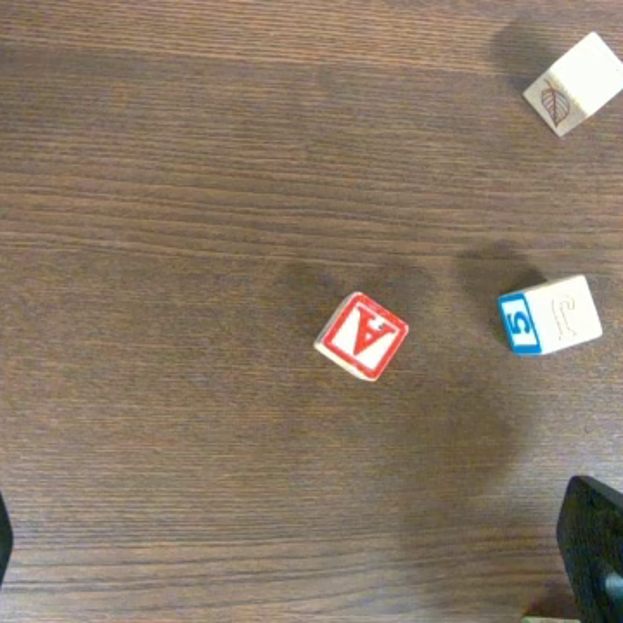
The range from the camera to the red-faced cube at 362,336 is 250 millimetres.
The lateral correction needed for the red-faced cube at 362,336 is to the right.
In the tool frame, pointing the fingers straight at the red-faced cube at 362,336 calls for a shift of 33 millimetres to the right and 47 millimetres down.
